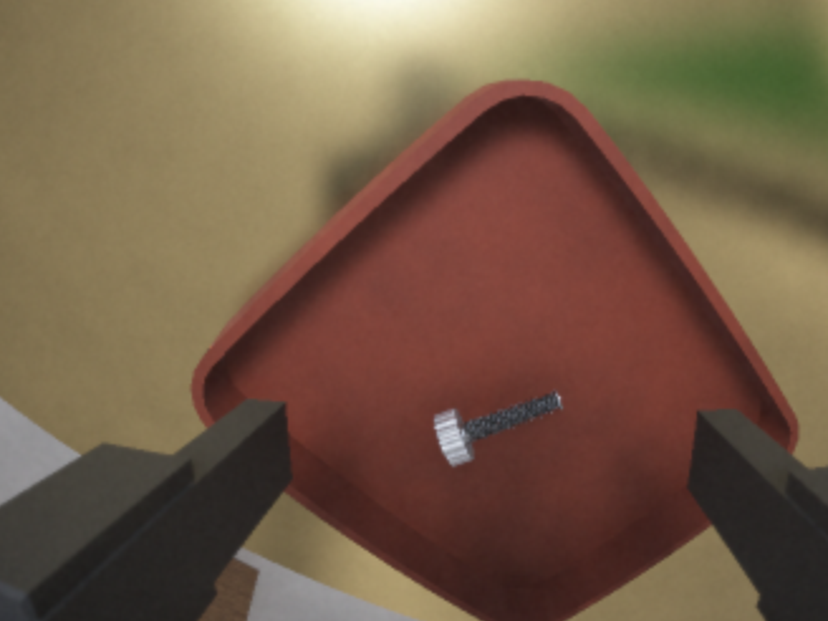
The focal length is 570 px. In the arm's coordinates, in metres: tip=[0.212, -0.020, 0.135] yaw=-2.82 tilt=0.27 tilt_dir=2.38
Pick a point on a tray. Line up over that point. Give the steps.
Tray: at (485, 331)
Where the gripper would land: (462, 303)
Offset right in the picture ≈ 0.009 m
Offset up in the picture ≈ -0.014 m
Picture right, in the arm's axes = (cos(yaw), sin(yaw)) = (cos(-2.82), sin(-2.82)) = (-0.949, -0.316)
Picture up, in the arm's axes = (-sin(yaw), cos(yaw)) = (0.316, -0.949)
Move = offset right · picture right + offset up · picture up = 0.009 · (-0.949, -0.316) + (-0.014) · (0.316, -0.949) = (-0.013, 0.010) m
Goal = tip + move = (0.212, -0.020) + (-0.013, 0.010) = (0.199, -0.010) m
Length of the move = √((-0.013)² + 0.010²) = 0.016 m
Lined up to begin with (within 0.02 m)? 0.016 < 0.02, so yes
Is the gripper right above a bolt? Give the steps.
Bolt: at (460, 432)
Where the gripper would land: (462, 303)
Offset right in the picture ≈ -0.003 m
Offset up in the picture ≈ -0.051 m
Picture right, in the arm's axes = (cos(yaw), sin(yaw)) = (cos(-2.82), sin(-2.82)) = (-0.949, -0.316)
Picture up, in the arm's axes = (-sin(yaw), cos(yaw)) = (0.316, -0.949)
Move = offset right · picture right + offset up · picture up = -0.003 · (-0.949, -0.316) + (-0.051) · (0.316, -0.949) = (-0.013, 0.049) m
Goal = tip + move = (0.212, -0.020) + (-0.013, 0.049) = (0.199, 0.029) m
Length of the move = √((-0.013)² + 0.049²) = 0.051 m
Lined up (within 0.02 m)? 0.051 ≥ 0.02, so no
